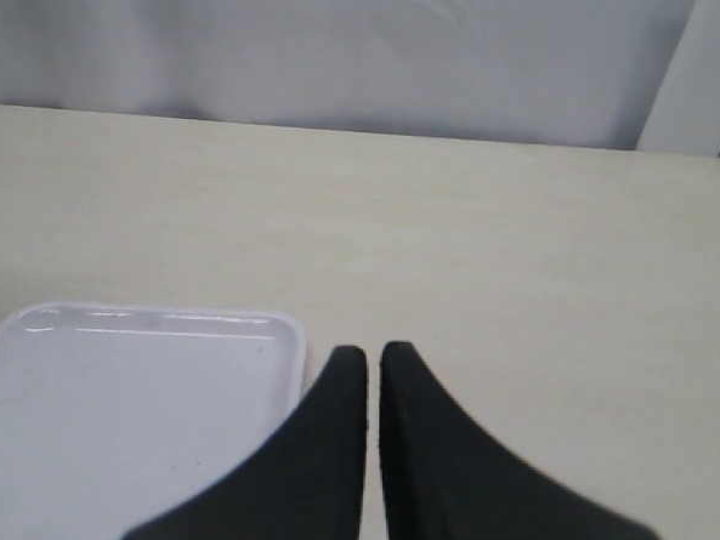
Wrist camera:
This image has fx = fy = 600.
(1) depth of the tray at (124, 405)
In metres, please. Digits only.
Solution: 0.358
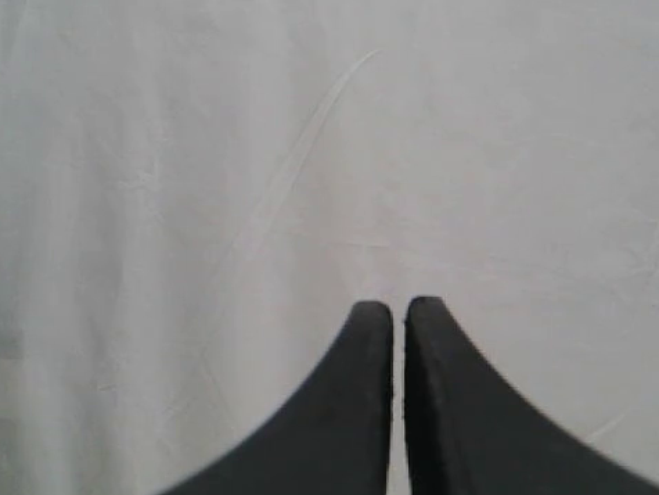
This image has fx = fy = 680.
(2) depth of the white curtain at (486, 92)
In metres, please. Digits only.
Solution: 0.731
